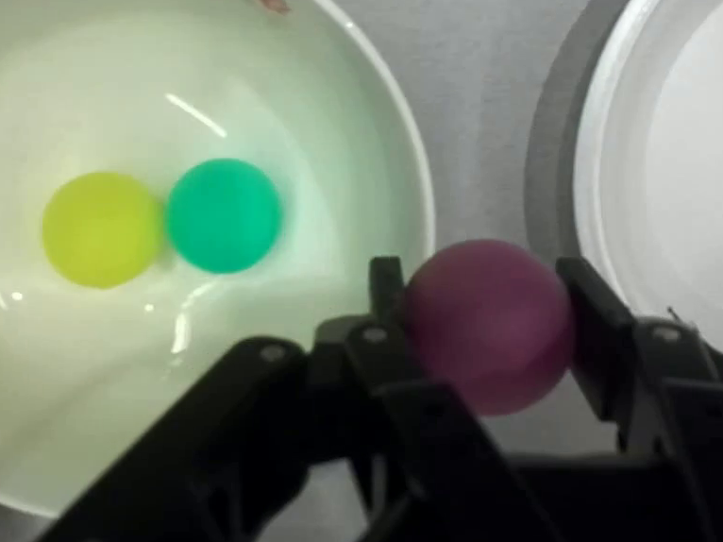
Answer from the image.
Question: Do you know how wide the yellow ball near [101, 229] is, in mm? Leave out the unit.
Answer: 39

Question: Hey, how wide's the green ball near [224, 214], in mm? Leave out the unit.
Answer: 40

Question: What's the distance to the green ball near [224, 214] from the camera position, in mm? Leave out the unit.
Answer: 232

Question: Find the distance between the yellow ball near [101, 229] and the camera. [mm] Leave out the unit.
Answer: 235

